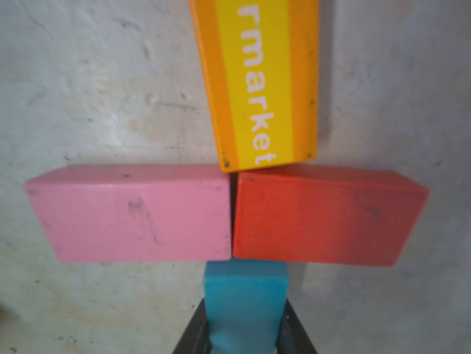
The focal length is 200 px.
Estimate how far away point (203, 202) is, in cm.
6.2
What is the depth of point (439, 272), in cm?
9.4
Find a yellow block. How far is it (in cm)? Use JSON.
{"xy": [275, 117], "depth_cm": 5.4}
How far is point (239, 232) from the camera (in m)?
0.065
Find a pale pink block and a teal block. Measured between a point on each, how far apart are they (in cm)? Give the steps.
Pale pink block: at (112, 213), depth ≈ 6.3 cm
Teal block: at (246, 286), depth ≈ 7.0 cm
Offset in the image plane ≈ 4.9 cm
Depth offset = 7.0 - 6.3 = 0.7 cm
Distance = √(offset in the image plane² + depth offset²) = √(4.9² + 0.7²) = 4.9 cm
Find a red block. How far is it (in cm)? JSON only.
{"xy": [323, 214], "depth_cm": 6.3}
